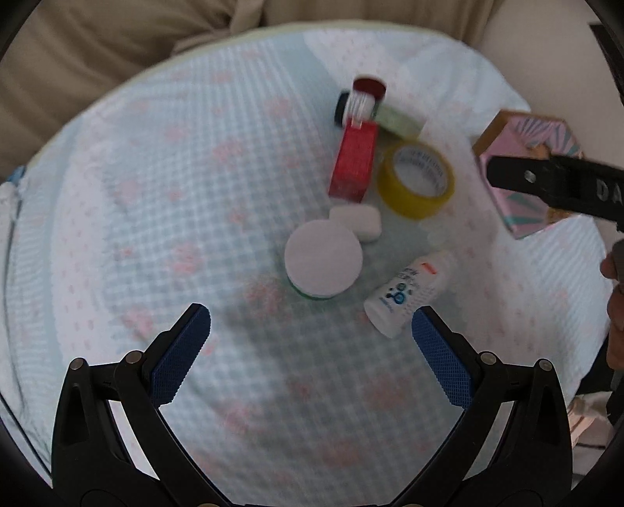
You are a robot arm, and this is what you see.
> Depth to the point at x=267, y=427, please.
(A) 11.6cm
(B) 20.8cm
(B)
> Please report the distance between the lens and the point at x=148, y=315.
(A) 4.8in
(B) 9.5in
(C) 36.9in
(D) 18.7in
(B)
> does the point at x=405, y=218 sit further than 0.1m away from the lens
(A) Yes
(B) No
(A)
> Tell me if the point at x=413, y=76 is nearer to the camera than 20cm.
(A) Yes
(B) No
(B)
